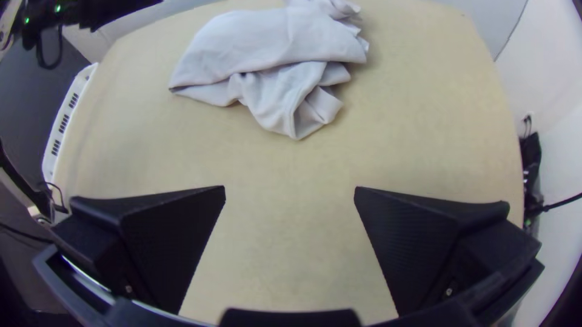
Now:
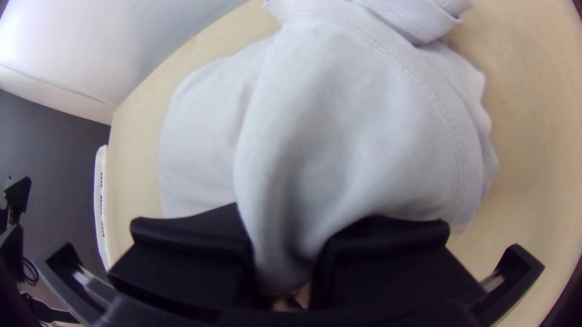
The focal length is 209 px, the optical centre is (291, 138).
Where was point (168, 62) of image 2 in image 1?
[199, 9]
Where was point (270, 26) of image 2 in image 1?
[278, 7]
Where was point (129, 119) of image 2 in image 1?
[143, 39]
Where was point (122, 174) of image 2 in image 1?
[120, 74]
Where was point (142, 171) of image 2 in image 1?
[152, 65]
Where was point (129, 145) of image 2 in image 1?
[138, 53]
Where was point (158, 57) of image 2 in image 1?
[179, 9]
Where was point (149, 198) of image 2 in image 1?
[152, 80]
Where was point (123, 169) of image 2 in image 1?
[123, 70]
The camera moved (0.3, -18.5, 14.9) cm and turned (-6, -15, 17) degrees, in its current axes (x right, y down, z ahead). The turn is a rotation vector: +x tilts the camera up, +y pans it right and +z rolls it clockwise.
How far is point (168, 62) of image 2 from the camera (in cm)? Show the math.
Match in image 1: (199, 9)
Lens distortion: too large to triangulate
Depth by eye ~ 32.6 cm
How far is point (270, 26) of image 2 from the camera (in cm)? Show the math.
Match in image 1: (278, 7)
Lens distortion: too large to triangulate
Depth by eye ~ 19.6 cm
